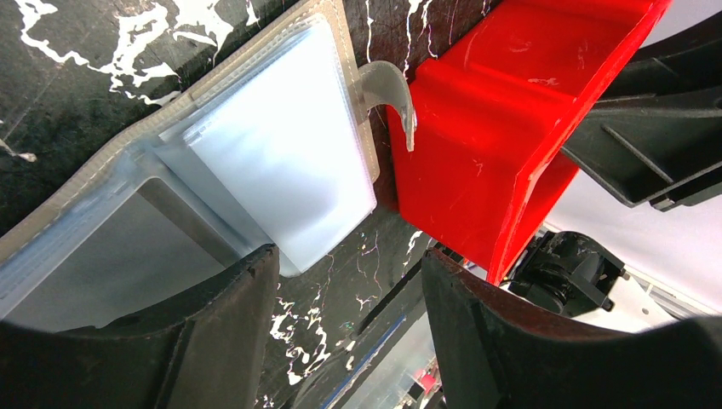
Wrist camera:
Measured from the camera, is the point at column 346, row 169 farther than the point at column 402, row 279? No
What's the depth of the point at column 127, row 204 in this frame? About 107 millimetres
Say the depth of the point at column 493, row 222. About 178 millimetres
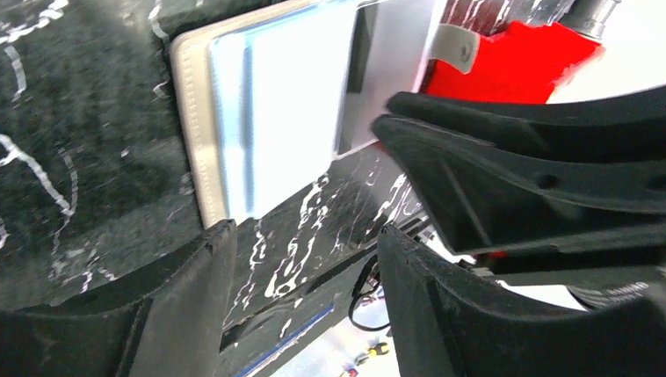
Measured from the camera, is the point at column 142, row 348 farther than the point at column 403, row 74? No
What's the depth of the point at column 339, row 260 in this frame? About 369 millimetres
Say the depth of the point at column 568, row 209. About 156 millimetres
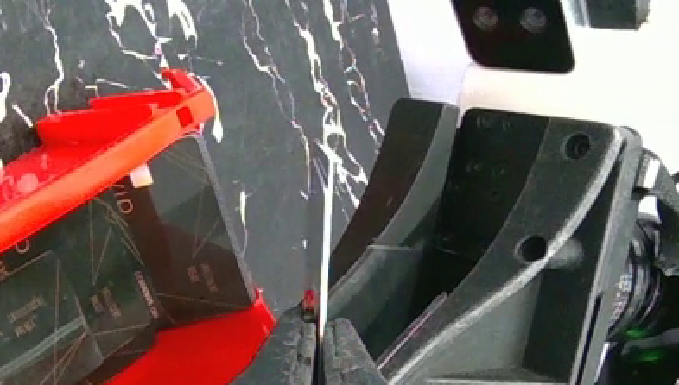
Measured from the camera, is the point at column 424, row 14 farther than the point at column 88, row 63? Yes
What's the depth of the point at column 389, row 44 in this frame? About 564 millimetres
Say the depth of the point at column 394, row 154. About 251 millimetres
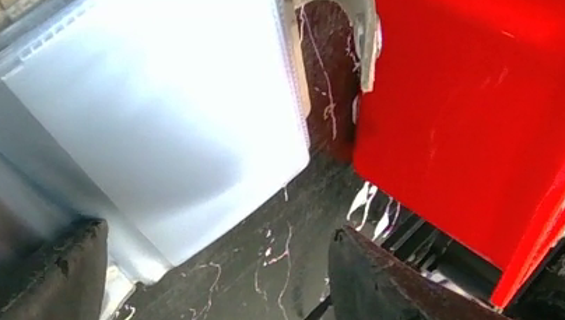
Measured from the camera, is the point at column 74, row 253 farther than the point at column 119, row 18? Yes
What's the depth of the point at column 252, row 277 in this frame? About 249 millimetres
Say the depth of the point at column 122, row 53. About 101 millimetres
